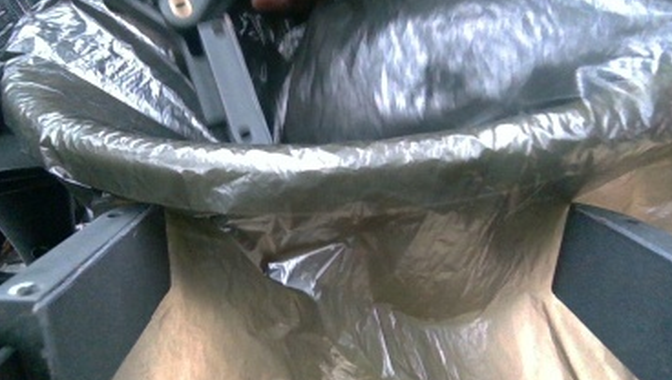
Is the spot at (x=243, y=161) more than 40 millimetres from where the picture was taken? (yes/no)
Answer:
Yes.
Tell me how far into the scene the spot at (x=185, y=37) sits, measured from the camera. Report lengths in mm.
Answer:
106 millimetres.
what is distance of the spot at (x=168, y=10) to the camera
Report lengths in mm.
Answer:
101 millimetres.
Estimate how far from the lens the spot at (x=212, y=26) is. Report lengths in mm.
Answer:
104 millimetres.
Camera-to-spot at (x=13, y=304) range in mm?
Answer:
51 millimetres.
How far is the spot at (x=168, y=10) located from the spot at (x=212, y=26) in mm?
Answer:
12 millimetres.
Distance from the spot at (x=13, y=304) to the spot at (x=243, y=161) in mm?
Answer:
41 millimetres.
